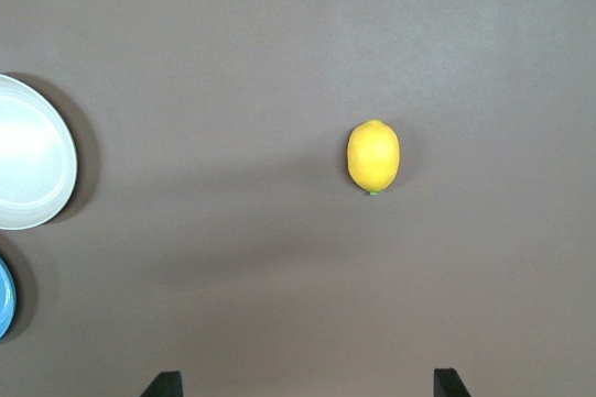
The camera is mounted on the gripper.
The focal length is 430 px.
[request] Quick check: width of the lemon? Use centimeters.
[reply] about 6.3 cm
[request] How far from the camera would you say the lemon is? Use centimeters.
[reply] about 48.6 cm
